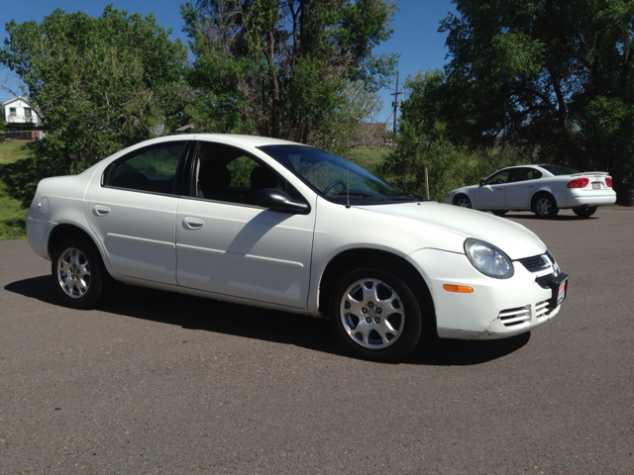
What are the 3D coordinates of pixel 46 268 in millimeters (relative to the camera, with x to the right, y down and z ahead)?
(-3721, 429, 8594)

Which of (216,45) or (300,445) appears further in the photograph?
(216,45)

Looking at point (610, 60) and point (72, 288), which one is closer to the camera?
point (72, 288)

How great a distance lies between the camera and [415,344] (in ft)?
14.5

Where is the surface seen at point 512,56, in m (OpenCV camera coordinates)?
(7.29, -6.74, 23.31)

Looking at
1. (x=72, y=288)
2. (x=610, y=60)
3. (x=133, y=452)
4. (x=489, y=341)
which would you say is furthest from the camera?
(x=610, y=60)

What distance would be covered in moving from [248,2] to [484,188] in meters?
10.1

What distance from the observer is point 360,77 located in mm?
25250

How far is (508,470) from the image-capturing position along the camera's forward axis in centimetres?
299

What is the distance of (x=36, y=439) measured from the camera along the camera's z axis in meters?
3.32

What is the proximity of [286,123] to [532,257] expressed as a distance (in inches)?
655

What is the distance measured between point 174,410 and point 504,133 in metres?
26.6

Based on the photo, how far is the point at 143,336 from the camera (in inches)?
208

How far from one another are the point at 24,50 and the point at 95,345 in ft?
89.2

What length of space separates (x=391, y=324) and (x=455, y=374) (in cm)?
57

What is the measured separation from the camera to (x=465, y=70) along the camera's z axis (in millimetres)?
26719

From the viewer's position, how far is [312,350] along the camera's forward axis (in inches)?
193

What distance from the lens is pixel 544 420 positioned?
3568mm

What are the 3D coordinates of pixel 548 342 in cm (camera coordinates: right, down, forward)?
(188, 86, 508)

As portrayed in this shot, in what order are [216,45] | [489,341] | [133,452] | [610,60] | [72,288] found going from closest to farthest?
[133,452], [489,341], [72,288], [216,45], [610,60]

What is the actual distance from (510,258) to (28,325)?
13.7 ft

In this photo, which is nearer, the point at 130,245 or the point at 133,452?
the point at 133,452

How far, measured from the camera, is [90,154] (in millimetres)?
17266
